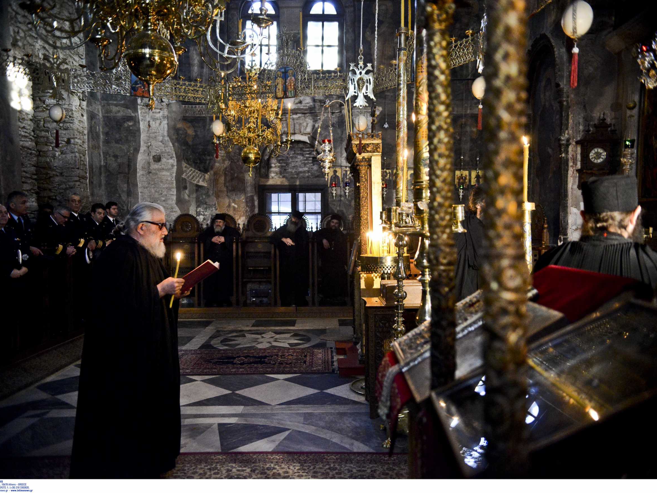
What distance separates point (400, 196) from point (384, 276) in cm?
224

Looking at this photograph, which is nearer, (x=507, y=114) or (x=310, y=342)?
(x=507, y=114)

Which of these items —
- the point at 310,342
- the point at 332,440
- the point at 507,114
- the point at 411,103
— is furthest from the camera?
the point at 411,103

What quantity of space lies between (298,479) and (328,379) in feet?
6.58

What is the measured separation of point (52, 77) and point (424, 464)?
908 centimetres

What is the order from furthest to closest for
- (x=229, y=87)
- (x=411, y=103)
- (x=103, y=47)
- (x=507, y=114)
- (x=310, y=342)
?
(x=411, y=103)
(x=229, y=87)
(x=310, y=342)
(x=103, y=47)
(x=507, y=114)

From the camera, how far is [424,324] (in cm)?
157

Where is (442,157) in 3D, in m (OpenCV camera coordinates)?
(0.32, -0.25, 1.32)

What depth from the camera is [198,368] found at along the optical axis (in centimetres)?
523

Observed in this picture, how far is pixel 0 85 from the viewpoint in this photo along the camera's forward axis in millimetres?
8084

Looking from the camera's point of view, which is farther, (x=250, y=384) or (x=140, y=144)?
(x=140, y=144)

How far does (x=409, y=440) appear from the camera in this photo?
5.07ft

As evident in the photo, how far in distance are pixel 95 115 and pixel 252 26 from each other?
15.8 ft

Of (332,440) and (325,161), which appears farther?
(325,161)

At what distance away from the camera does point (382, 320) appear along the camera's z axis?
147 inches

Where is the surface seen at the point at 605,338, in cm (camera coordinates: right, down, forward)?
(69, 23, 119)

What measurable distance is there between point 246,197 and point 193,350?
24.8 ft

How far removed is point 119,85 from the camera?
1141 centimetres

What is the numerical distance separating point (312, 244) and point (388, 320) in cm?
559

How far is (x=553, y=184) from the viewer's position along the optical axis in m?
8.89

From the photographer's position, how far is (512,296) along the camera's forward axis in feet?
2.76

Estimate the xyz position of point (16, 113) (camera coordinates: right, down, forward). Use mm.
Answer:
(-5853, -2491, 8730)

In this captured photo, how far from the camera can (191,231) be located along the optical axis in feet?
31.2
